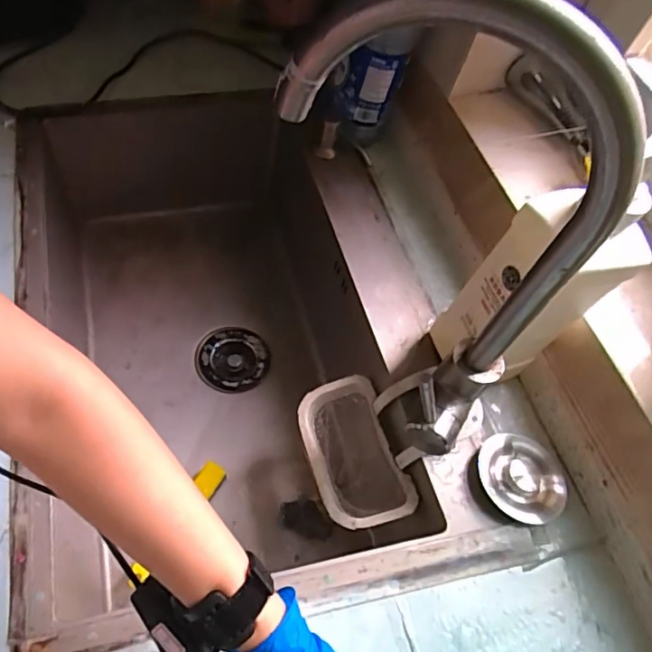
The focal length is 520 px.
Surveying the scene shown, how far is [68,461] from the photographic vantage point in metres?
0.261

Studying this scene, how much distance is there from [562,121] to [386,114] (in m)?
0.199

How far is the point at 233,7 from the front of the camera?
2.706 feet

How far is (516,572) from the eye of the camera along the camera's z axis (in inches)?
19.48

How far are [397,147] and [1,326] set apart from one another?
0.589 m

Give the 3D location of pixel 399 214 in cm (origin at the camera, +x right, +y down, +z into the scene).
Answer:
(9.0, -14.4, 69.5)

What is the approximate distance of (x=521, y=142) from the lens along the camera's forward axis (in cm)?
62.7

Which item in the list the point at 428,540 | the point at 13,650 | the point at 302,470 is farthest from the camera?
the point at 302,470

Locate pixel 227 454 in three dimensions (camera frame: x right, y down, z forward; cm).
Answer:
(-13.8, 17.5, 70.2)

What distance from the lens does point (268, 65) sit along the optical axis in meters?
0.821

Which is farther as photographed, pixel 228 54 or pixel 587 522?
pixel 228 54

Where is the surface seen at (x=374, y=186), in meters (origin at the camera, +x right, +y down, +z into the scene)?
(0.059, -0.185, 0.708)

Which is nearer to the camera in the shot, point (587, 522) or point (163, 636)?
point (163, 636)

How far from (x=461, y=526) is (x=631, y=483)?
150 mm

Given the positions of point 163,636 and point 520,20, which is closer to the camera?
point 520,20

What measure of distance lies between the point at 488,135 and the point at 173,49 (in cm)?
49.4

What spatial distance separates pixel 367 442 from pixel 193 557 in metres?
0.344

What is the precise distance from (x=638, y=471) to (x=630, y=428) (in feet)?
0.125

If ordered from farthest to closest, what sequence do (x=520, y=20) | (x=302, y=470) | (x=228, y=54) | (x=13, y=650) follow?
(x=228, y=54) → (x=302, y=470) → (x=13, y=650) → (x=520, y=20)

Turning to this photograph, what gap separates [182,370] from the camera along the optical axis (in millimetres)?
750

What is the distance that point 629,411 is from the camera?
49.5 cm

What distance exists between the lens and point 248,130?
82.5 centimetres

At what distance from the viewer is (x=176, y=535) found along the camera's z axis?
0.943 feet
